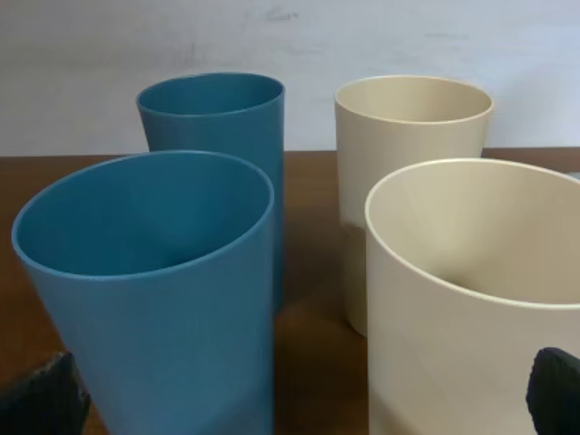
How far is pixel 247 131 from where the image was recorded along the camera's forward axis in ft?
0.836

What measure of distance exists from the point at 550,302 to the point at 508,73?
465 millimetres

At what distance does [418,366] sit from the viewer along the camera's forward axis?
14.2cm

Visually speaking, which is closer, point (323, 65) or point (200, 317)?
point (200, 317)

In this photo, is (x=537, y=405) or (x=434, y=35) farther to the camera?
(x=434, y=35)

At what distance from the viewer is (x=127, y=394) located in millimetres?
158

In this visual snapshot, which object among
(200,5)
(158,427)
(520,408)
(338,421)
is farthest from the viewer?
(200,5)

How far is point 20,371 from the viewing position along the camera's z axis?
0.322 metres

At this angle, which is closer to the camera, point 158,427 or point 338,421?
point 158,427

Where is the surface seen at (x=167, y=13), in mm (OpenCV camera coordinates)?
(-144, -240, 549)

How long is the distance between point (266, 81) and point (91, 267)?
0.169 metres

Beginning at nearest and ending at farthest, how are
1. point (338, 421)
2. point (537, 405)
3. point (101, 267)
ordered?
point (537, 405), point (101, 267), point (338, 421)

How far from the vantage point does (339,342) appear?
0.329 metres

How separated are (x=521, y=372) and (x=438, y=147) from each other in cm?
13.1

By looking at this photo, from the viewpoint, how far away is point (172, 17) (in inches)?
21.70

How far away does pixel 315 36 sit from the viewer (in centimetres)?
55.2

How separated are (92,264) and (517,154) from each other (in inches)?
21.93

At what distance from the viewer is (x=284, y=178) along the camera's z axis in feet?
1.835

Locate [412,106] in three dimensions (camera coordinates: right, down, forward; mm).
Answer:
(81, -73, 303)

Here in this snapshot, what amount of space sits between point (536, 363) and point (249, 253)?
8.6 cm

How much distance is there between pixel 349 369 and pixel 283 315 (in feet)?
0.232

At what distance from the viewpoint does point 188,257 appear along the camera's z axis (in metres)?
0.221

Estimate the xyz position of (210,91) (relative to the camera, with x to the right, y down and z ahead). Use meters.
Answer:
(-0.054, -0.086, 0.319)
